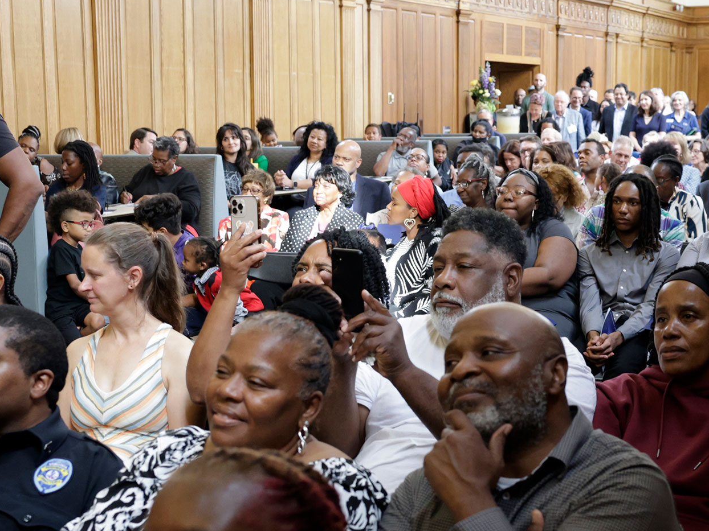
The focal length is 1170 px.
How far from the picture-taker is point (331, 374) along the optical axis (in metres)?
2.23

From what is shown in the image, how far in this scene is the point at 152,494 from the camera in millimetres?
1975

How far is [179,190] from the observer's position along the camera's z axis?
6.98 metres

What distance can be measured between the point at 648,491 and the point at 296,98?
10889 mm

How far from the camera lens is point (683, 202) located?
6.69m

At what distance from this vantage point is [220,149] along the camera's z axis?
30.3ft

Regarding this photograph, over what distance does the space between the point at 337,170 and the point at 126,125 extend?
3237 millimetres

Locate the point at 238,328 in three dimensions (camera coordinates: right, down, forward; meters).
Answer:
(-0.21, 0.12, 2.12)

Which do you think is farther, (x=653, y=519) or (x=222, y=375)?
(x=222, y=375)

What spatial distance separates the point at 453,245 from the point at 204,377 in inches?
32.9

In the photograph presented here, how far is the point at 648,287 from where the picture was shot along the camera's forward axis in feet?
15.0

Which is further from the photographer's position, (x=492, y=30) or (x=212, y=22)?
(x=492, y=30)

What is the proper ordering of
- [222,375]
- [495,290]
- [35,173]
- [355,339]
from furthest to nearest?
[35,173] > [495,290] > [355,339] > [222,375]

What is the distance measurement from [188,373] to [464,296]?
796mm

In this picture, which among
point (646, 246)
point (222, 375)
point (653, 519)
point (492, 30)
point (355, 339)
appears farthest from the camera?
point (492, 30)

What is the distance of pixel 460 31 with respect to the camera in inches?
604

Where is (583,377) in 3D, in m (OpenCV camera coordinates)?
(0.54, 0.26, 2.76)

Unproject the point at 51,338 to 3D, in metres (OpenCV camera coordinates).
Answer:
(-0.61, 0.15, 2.36)

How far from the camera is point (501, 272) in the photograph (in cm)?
322

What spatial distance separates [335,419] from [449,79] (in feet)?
43.1

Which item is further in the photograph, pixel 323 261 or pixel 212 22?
pixel 212 22

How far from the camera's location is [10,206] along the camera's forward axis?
3818 millimetres

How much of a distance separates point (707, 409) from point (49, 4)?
799 centimetres
